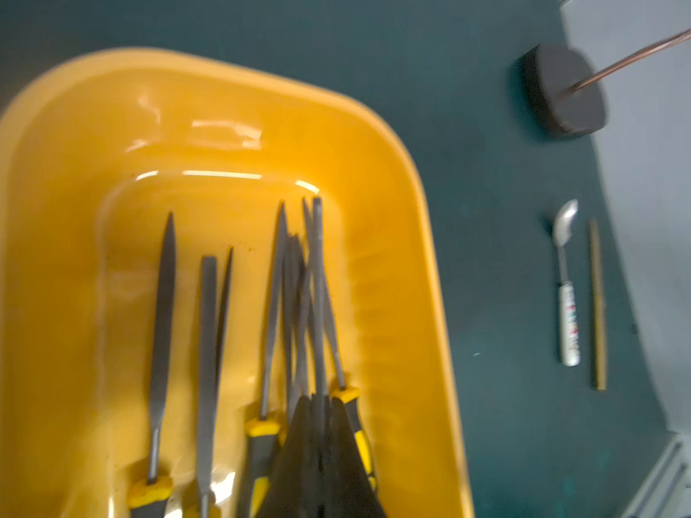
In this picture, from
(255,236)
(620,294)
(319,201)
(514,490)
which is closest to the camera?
(255,236)

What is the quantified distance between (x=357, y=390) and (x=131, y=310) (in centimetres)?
12.8

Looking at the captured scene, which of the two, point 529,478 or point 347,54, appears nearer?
point 347,54

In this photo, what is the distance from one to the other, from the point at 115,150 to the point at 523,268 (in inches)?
13.91

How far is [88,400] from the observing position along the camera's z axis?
107mm

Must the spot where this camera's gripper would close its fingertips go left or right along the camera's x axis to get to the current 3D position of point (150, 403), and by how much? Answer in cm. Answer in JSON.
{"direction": "left", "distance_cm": 7.8}

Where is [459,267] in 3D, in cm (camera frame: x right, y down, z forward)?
(9.8, 0.6, 26.3)

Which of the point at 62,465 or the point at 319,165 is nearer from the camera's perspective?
the point at 62,465

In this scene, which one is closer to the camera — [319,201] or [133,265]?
[133,265]

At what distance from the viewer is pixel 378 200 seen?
170 millimetres

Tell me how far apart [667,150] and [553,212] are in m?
0.251

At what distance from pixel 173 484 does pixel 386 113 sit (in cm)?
26.1

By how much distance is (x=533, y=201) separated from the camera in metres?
0.352

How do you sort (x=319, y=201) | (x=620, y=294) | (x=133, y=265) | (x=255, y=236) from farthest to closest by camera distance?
(x=620, y=294), (x=319, y=201), (x=255, y=236), (x=133, y=265)

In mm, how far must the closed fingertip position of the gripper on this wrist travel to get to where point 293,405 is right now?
70

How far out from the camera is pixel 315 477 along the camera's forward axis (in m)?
0.066

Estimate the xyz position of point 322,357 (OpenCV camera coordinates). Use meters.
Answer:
(-0.014, 0.053, 0.168)

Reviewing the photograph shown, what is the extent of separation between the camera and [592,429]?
0.351m

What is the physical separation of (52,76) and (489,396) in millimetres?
318

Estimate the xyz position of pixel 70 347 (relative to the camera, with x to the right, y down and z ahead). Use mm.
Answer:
(-100, 30, 98)

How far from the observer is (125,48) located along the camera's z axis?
140mm

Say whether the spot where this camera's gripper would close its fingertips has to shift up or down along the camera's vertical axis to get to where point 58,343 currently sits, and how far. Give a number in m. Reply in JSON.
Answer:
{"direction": "up", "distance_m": 0.021}

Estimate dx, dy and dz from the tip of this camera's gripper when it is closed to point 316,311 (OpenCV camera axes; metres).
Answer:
(-0.010, -0.020, 0.071)

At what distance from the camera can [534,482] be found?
0.279 m

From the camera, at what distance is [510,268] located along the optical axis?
30.6 centimetres

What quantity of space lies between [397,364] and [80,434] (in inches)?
5.61

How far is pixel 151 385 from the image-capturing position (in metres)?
0.123
